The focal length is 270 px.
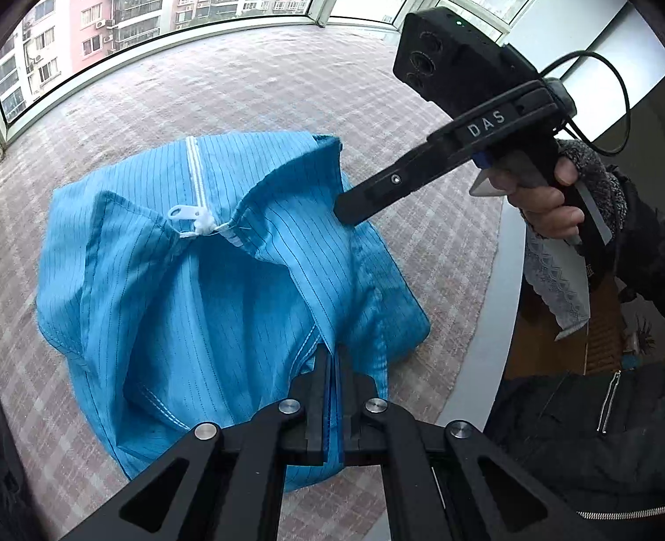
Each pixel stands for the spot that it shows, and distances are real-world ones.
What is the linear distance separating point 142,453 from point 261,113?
0.33m

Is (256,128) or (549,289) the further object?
(549,289)

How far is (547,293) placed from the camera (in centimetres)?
88.9

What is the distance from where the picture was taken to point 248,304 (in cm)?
13.3

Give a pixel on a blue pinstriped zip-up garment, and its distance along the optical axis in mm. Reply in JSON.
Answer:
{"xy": [205, 290], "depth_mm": 126}

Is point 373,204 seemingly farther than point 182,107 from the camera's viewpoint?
No

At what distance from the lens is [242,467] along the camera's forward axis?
5.1cm

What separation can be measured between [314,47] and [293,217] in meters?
0.51

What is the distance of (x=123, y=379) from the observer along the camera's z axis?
9.4cm

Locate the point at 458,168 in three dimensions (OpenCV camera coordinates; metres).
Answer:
(0.189, -0.155, 0.357)

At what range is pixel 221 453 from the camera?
0.195ft

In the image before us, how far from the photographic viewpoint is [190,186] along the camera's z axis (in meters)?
0.14

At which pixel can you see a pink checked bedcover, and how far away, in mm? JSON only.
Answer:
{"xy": [249, 91], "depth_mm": 283}

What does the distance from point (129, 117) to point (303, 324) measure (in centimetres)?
31.6

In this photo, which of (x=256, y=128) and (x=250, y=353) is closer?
(x=250, y=353)

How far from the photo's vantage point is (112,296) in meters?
0.10

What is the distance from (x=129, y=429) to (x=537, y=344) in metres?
1.45

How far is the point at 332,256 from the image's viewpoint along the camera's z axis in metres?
0.13

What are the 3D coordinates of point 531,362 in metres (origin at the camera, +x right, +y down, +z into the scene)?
(0.936, 0.425, 0.963)
